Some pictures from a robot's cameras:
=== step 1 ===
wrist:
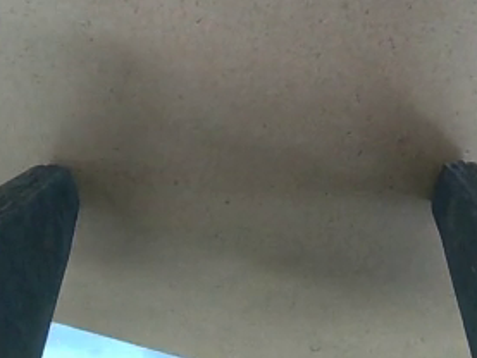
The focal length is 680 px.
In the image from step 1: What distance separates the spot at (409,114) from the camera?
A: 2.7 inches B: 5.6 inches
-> B
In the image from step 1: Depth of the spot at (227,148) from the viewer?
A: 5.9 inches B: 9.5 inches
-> A
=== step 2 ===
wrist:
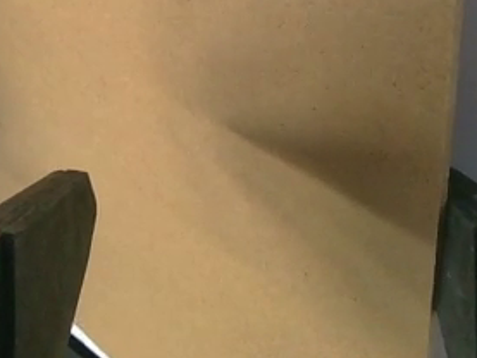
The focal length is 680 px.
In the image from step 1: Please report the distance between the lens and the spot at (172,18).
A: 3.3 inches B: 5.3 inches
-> B
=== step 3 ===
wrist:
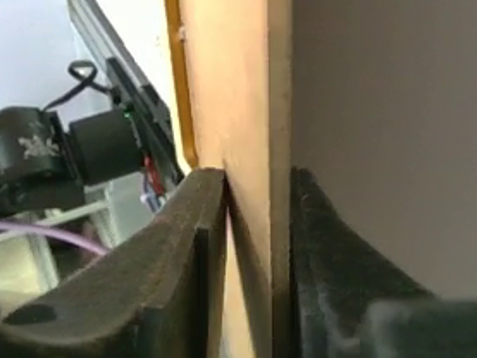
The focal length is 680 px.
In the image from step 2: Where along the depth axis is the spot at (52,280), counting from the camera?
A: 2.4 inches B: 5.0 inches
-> B
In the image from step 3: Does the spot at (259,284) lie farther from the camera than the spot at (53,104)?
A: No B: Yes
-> A
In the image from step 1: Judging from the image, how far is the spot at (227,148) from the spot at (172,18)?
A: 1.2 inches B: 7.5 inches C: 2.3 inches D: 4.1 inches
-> A
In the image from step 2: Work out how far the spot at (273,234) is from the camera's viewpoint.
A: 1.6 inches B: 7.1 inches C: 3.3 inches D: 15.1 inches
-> B
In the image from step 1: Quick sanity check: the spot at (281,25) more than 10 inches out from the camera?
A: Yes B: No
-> B
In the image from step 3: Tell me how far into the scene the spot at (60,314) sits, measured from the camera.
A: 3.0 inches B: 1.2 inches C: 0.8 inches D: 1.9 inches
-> A
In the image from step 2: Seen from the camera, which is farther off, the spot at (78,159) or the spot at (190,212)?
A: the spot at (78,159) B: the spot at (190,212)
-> A
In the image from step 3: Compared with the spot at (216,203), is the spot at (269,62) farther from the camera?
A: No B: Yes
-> A
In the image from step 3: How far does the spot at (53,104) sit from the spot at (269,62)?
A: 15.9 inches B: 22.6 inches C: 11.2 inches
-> B
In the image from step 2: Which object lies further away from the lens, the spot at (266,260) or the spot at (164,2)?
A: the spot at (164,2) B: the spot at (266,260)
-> B
